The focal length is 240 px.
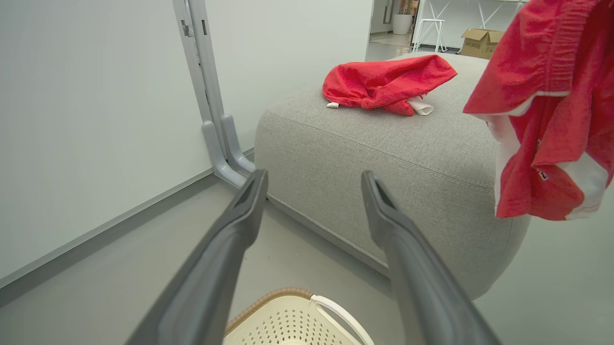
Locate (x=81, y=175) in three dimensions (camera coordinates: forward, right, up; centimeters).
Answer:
(49.7, -49.7, -2.1)

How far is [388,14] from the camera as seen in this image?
4456 mm

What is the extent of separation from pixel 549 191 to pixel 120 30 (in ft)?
2.433

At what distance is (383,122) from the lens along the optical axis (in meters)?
0.429

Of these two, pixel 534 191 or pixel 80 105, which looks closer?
pixel 534 191

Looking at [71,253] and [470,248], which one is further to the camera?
[71,253]

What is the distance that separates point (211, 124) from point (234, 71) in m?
0.176

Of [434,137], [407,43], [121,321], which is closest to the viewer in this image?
[434,137]

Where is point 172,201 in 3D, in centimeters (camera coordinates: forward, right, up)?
(73.8, -42.6, -11.3)

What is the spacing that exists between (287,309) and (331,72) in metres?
0.472

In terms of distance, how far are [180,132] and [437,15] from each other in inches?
144.41

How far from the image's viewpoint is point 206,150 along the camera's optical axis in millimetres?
728

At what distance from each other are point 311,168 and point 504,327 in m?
0.514

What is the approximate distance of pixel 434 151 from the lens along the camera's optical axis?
1.200 ft

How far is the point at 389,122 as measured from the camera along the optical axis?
426mm

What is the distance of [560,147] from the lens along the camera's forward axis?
0.622 ft

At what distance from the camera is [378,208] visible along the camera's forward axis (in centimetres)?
8.6

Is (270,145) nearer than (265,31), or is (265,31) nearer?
(270,145)

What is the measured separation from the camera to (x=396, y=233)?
76 mm

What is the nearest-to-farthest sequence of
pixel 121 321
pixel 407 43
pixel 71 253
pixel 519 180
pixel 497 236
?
1. pixel 519 180
2. pixel 497 236
3. pixel 121 321
4. pixel 71 253
5. pixel 407 43

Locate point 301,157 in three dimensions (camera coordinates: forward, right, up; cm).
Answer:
(47.7, -1.2, 1.5)

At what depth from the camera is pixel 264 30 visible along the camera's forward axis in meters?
0.743

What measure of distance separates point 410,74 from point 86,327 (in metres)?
0.805
